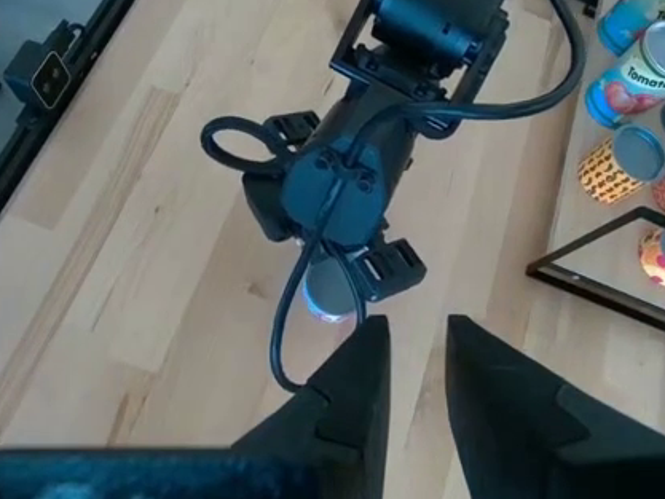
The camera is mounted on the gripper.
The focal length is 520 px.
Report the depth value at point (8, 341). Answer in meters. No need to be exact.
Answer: About 0.45 meters.
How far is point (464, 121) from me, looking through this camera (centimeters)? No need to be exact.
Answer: About 60 centimeters.
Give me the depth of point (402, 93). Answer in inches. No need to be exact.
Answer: About 12 inches.
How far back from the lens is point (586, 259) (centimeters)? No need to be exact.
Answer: About 52 centimeters.
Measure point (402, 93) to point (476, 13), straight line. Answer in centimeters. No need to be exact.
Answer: About 6 centimeters.
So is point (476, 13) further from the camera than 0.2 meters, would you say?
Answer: Yes.
